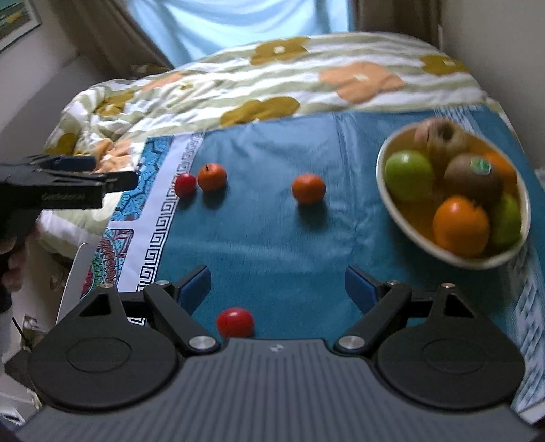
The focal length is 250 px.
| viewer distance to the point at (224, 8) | 1149 millimeters. |
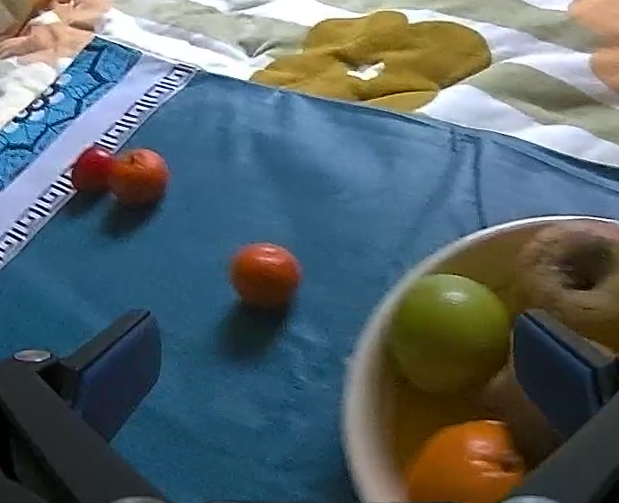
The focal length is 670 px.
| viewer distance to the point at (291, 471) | 304 millimeters. |
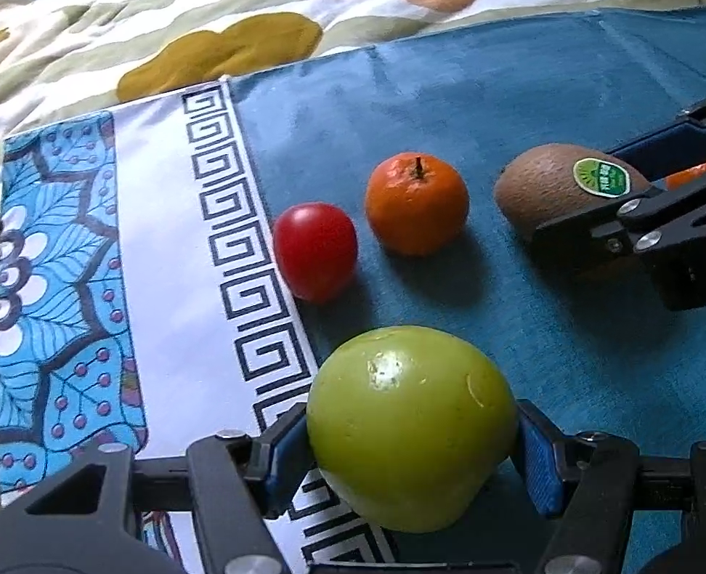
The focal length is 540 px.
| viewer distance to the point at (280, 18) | 628 millimeters. |
